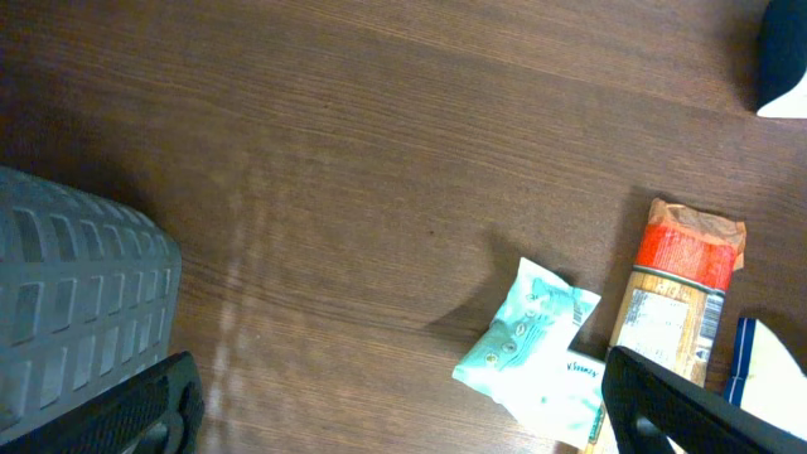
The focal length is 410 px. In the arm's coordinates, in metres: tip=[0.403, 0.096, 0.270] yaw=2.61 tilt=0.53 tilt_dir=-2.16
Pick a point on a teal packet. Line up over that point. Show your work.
Teal packet: pixel (513, 366)
Spot straight below the gripper: (392, 287)
Gap right in the image ≈ 0.100 m
Gap up in the image ≈ -0.062 m
Image right, in the arm's axes = (cos(yaw), sin(yaw)) = (cos(2.61), sin(2.61)) = (-0.862, 0.507)
Image up, in the arm's axes = (-sin(yaw), cos(yaw)) = (-0.507, -0.862)
Move = gap right × image right + gap up × image up = 0.100 × (-0.862, 0.507) + (-0.062) × (-0.507, -0.862) = (-0.055, 0.104) m
Goal = tip + move = (0.403, 0.096) + (-0.055, 0.104) = (0.348, 0.200) m
Distance to move = √((-0.055)² + 0.104²) = 0.118 m
Lined up before the move (within 0.02 m)? 0.118 ≥ 0.02, so no
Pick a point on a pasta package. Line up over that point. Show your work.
Pasta package: pixel (694, 241)
Spot straight below the gripper: (392, 287)
Gap right in the image ≈ 0.263 m
Gap up in the image ≈ 0.043 m
Image right, in the arm's axes = (cos(yaw), sin(yaw)) = (cos(2.61), sin(2.61)) = (-0.862, 0.507)
Image up, in the arm's axes = (-sin(yaw), cos(yaw)) = (-0.507, -0.862)
Move = gap right × image right + gap up × image up = 0.263 × (-0.862, 0.507) + 0.043 × (-0.507, -0.862) = (-0.249, 0.096) m
Goal = tip + move = (0.403, 0.096) + (-0.249, 0.096) = (0.154, 0.192) m
Distance to move = √((-0.249)² + 0.096²) = 0.267 m
Lined up before the move (within 0.02 m)? 0.267 ≥ 0.02, so no
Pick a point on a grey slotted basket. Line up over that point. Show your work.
Grey slotted basket: pixel (91, 262)
Spot straight below the gripper: (392, 287)
Gap right in the image ≈ -0.168 m
Gap up in the image ≈ 0.022 m
Image right, in the arm's axes = (cos(yaw), sin(yaw)) = (cos(2.61), sin(2.61)) = (-0.862, 0.507)
Image up, in the arm's axes = (-sin(yaw), cos(yaw)) = (-0.507, -0.862)
Move = gap right × image right + gap up × image up = -0.168 × (-0.862, 0.507) + 0.022 × (-0.507, -0.862) = (0.134, -0.104) m
Goal = tip + move = (0.403, 0.096) + (0.134, -0.104) = (0.537, -0.008) m
Distance to move = √(0.134² + (-0.104)²) = 0.170 m
Lined up before the move (within 0.02 m)? 0.170 ≥ 0.02, so no
